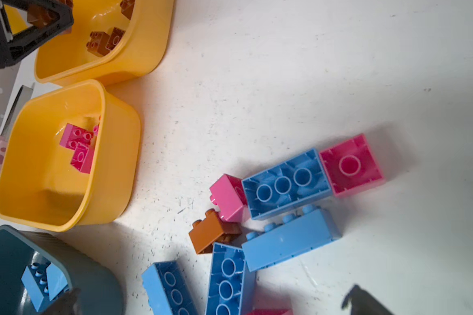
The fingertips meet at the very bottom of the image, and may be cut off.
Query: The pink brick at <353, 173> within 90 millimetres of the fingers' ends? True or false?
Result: False.
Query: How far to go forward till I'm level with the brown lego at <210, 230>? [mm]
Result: Around 110 millimetres forward.
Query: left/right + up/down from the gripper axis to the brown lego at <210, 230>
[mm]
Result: To line the gripper up with the brown lego at <210, 230> in its own frame, it should move 5 millimetres to the left and 68 millimetres down.
